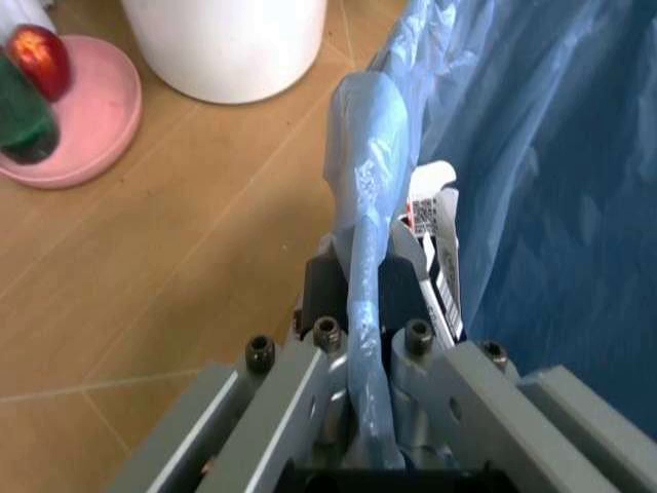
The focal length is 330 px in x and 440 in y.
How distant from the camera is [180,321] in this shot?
1.394 ft

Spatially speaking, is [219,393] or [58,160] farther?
[58,160]

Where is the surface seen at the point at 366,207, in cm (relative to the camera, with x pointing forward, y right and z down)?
(10.8, 1.3, -1.0)

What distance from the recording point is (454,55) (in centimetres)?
17.1

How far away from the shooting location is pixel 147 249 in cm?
45.1

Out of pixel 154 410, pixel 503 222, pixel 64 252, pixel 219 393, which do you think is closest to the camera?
pixel 219 393

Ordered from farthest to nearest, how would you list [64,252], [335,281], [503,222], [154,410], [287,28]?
[287,28] → [64,252] → [154,410] → [503,222] → [335,281]

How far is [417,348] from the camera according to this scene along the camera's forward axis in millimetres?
91

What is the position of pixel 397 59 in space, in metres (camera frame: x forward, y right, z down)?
(0.129, 0.028, -0.055)

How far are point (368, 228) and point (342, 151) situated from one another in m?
0.025

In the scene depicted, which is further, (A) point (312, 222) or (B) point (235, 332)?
(A) point (312, 222)

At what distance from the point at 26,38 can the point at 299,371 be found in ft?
1.914

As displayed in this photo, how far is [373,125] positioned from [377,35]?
0.626 metres

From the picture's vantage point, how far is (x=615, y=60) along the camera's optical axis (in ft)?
0.509

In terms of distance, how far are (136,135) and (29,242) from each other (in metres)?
0.177

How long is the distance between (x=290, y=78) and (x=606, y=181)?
0.480 meters

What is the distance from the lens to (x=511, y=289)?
0.228m

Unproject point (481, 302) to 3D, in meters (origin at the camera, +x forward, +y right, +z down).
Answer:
(0.237, 0.111, 0.030)

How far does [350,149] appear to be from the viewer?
0.364 ft

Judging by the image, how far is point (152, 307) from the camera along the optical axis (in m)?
0.426

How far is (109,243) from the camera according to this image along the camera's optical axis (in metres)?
0.447

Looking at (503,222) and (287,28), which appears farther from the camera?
(287,28)

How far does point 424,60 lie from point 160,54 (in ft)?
1.604
